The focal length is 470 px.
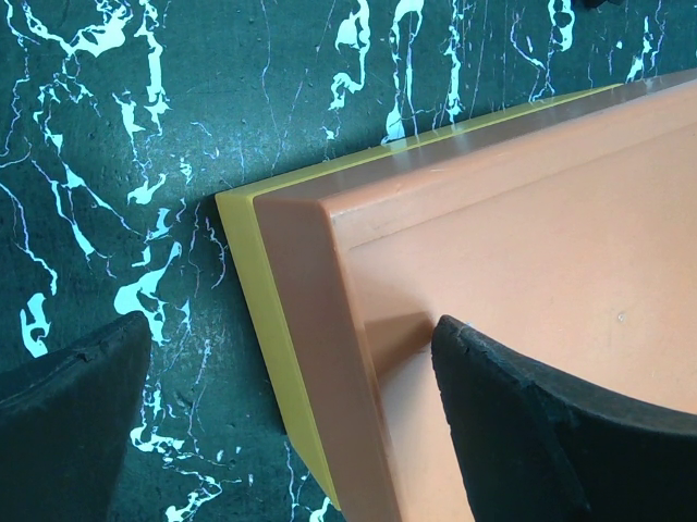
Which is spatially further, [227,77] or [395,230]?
[227,77]

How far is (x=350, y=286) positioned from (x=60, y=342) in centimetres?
18.3

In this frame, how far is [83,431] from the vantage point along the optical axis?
0.311ft

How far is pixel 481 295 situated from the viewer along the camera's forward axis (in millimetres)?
157

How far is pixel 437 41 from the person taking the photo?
308mm

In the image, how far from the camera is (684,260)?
206mm

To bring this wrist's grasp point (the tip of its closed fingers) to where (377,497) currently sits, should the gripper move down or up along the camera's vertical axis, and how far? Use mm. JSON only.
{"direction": "down", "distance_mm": 66}

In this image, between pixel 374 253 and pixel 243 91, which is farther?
pixel 243 91

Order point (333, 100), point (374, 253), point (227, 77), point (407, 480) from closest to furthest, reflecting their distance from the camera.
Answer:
1. point (374, 253)
2. point (407, 480)
3. point (227, 77)
4. point (333, 100)

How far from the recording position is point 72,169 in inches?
8.69

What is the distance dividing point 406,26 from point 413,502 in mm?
265

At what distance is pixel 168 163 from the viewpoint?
0.242 m

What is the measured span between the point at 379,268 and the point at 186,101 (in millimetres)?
167

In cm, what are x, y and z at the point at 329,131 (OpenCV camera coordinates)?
(-1.2, -7.8, 28.2)

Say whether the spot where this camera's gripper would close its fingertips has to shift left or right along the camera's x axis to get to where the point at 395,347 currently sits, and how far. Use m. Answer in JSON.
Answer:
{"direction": "right", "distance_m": 0.033}

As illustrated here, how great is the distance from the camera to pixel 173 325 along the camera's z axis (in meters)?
0.255

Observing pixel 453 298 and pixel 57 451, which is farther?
pixel 453 298

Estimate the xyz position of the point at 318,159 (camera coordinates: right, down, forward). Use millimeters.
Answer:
(-19, -61, 281)

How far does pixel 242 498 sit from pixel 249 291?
14.2cm

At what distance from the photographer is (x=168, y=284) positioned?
0.251 metres

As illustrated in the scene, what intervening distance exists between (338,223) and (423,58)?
0.727 feet

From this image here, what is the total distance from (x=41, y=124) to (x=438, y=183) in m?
0.193

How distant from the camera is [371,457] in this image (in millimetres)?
158

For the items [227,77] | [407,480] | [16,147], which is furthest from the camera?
[227,77]

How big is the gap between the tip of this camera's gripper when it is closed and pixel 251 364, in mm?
145

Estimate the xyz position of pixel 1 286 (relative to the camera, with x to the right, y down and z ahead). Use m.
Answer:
(-0.171, 0.013, 0.213)

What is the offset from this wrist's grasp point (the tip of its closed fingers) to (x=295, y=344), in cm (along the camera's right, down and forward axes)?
(-0.2, 1.4, 3.6)
